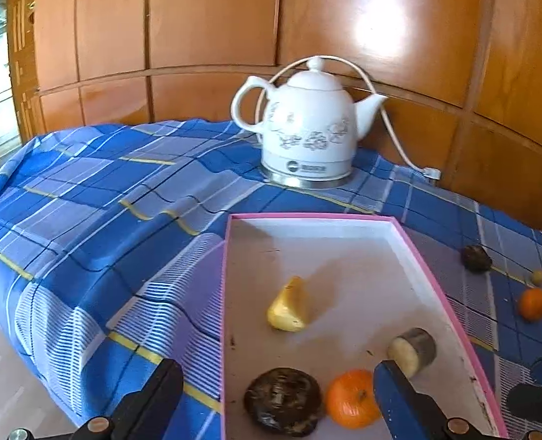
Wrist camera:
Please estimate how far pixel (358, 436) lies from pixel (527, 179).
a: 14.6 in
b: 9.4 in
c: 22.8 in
c
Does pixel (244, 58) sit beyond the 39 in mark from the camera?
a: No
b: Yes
a
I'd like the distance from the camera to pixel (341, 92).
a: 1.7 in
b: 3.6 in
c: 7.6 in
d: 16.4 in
d
